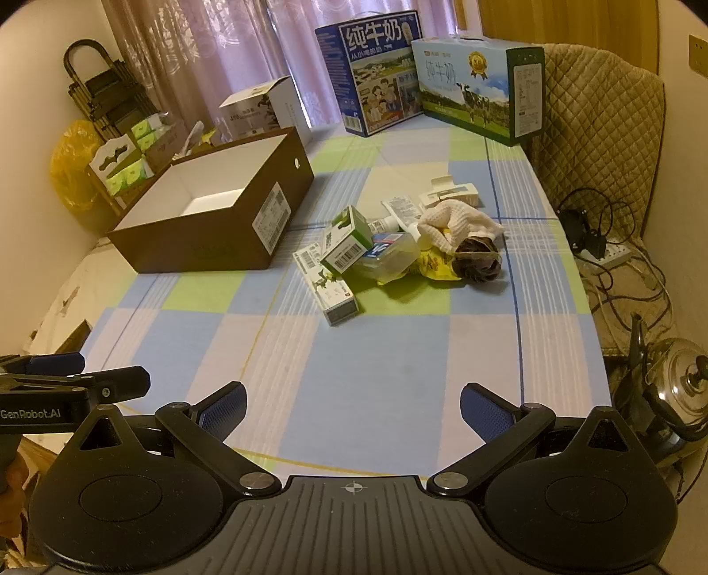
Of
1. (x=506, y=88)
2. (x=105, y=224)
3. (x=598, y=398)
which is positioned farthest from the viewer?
(x=105, y=224)

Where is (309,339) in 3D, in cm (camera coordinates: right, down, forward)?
(-5.1, 3.9, 36.1)

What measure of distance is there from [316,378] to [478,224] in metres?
0.246

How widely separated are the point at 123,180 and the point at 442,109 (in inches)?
46.94

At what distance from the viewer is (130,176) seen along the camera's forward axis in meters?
1.004

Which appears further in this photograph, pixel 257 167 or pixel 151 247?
pixel 257 167

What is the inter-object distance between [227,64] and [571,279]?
1579mm

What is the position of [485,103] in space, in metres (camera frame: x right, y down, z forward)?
(0.238, -0.369, 0.493)

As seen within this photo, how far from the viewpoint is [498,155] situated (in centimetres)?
50.5

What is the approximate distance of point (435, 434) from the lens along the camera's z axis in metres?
0.266

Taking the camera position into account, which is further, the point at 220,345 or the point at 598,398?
the point at 220,345

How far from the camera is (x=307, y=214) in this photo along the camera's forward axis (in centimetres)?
51.2

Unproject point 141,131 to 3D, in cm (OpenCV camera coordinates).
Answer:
(-95.8, -77.1, 109.4)

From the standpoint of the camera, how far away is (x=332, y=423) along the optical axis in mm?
295

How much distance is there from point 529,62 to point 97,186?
5.071 feet

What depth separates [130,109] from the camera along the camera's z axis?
1175mm

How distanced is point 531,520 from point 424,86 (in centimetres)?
77.1

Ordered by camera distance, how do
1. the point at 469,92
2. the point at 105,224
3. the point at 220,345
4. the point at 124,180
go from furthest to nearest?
1. the point at 105,224
2. the point at 124,180
3. the point at 469,92
4. the point at 220,345

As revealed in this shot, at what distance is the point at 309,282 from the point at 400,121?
50.5 centimetres

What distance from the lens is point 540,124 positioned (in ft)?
1.655

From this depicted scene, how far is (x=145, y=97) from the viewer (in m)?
1.224

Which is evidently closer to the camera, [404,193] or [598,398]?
[598,398]

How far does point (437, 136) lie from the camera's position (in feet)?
1.940
